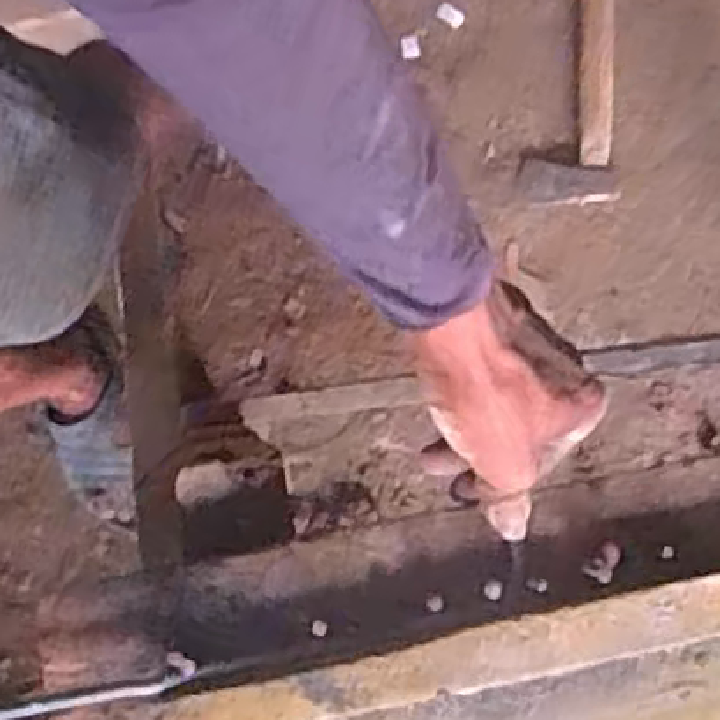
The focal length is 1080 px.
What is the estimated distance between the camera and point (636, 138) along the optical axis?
4.797 feet

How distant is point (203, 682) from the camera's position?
1.602 ft

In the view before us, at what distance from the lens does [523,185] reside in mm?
1341

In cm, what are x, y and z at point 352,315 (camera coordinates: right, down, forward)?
(-0.8, -5.8, 140.2)

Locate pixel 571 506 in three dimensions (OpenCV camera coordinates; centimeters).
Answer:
(10.1, 7.0, 51.2)

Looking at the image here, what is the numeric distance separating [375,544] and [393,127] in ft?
0.71

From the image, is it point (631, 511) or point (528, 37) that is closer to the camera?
point (631, 511)

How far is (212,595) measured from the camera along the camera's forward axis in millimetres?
517

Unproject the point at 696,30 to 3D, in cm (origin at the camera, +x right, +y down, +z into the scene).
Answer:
(46.6, -45.5, 146.5)

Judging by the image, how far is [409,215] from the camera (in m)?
0.38

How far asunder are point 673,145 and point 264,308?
0.60 meters

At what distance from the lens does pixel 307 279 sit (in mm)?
1413

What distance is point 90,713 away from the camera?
0.51 metres

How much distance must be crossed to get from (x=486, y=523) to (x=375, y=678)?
0.09 metres

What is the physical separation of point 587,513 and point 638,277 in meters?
1.02

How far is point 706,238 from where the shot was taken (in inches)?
56.28

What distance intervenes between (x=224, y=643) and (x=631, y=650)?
187 millimetres

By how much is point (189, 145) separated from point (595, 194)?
50.3 cm

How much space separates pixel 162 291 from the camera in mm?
1321

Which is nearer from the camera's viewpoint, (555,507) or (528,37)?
(555,507)
